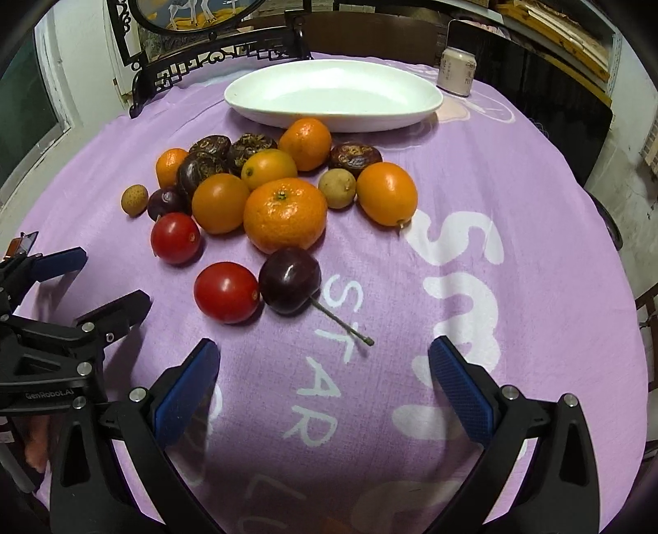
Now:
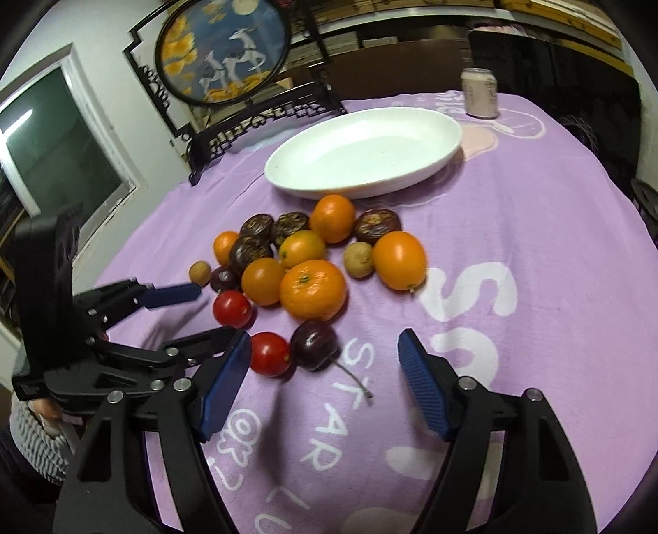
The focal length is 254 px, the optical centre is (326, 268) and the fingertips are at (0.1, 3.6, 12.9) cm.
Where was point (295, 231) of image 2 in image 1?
[262, 150]
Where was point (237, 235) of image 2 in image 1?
[187, 153]
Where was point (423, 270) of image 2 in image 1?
[414, 206]
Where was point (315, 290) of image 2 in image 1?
[295, 209]
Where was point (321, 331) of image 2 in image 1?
[303, 262]
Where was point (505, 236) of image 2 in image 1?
[485, 193]
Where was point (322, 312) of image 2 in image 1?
[302, 238]
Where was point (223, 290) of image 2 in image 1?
[164, 214]
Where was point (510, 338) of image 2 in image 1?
[503, 286]
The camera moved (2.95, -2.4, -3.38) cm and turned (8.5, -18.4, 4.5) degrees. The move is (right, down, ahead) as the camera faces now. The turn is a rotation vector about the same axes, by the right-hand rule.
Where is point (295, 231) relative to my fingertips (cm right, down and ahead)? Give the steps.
Match in image 1: (262, 150)
Lens distortion: too large to triangulate
Estimated depth ≈ 21.7 cm
Right of the camera = (x - centre x) · depth / focal length = (295 - 326) · 21.7 / 254 = -2.6 cm
Down from the camera = (y - centre y) · depth / focal length = (231 - 268) · 21.7 / 254 = -3.2 cm
Offset = (right, down, depth) - fingertips = (-2.6, -3.2, 21.7) - (0.1, 3.6, 12.9) = (-2.7, -6.8, 8.8) cm
Between the fingers? no
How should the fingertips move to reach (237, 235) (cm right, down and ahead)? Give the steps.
Match in image 1: (187, 153)
Lens distortion: too large to triangulate
Estimated depth ≈ 23.1 cm
Right of the camera ≈ -8.4 cm
Down from the camera ≈ -3.1 cm
Offset = (right, down, depth) - fingertips = (-8.4, -3.1, 23.1) - (0.1, 3.6, 12.9) = (-8.5, -6.7, 10.2) cm
Between the fingers? no
